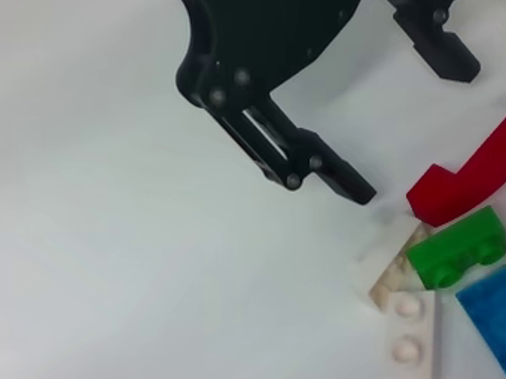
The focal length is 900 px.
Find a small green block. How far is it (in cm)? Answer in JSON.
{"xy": [476, 241], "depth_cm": 29.6}
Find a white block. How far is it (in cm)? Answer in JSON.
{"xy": [410, 311], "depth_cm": 30.1}
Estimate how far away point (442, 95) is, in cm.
34.5
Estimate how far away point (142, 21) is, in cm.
44.7
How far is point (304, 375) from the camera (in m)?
0.31
